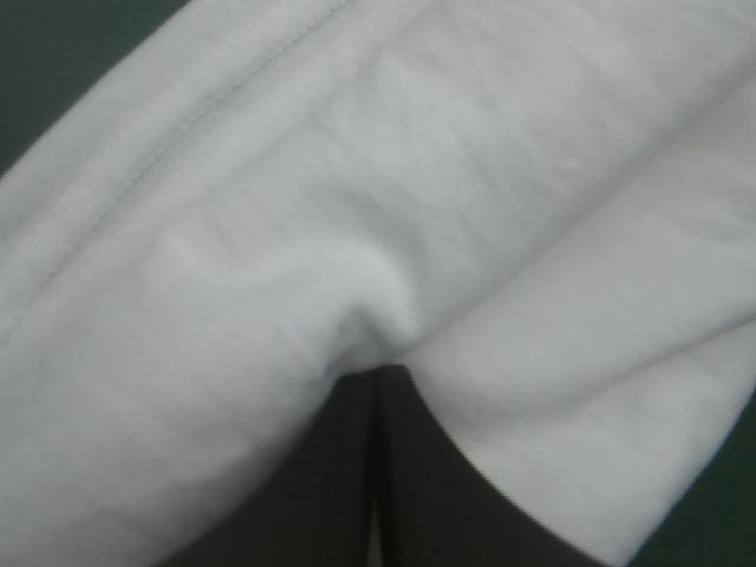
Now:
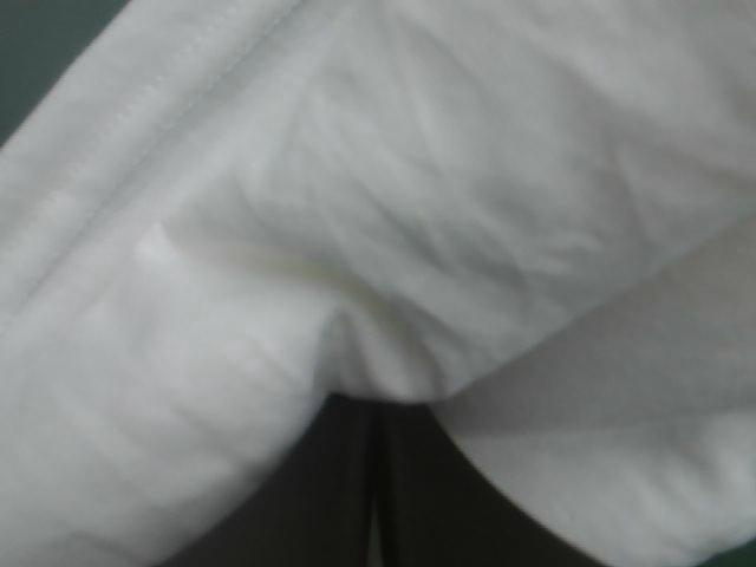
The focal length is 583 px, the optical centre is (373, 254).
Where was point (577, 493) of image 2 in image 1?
[574, 494]
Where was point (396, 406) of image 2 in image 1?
on the gripper
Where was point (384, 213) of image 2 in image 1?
[383, 218]
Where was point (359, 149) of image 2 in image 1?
[358, 156]
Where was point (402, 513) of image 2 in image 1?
on the gripper
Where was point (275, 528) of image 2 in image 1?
on the gripper
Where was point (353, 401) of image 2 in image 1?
on the gripper
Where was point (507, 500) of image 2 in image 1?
on the gripper
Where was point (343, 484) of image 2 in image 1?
on the gripper
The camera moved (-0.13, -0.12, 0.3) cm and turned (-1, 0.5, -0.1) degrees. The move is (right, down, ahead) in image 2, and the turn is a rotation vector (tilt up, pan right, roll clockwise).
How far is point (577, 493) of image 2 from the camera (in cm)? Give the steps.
Match in image 1: (574, 494)
Lens distortion: small
Corrected for the turn = (574, 494) rotated by (1, -0.5, 0.1) degrees = (567, 482)
Shift in y = 482 - 493 = -11 px
Pixels from centre = 482 - 254 = 228 px
Depth = (focal length * move down - pixels from centre * move ahead) / shift = (583 * (-0.12) - 228 * 0.3) / (-11) = (-69.96 - 68.4) / (-11) = -138.36 / (-11) = 12.6 cm
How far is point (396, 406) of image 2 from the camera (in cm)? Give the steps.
Match in image 1: it moves with the camera, so can't triangulate
Estimated depth ~ 9.7 cm
